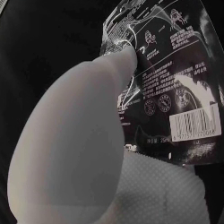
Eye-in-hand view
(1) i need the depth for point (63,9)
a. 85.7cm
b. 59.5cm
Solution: b
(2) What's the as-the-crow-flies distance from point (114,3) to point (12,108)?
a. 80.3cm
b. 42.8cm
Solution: a
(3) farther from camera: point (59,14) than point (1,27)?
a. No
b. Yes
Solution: a
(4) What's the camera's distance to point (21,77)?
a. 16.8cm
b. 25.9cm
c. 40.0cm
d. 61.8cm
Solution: d
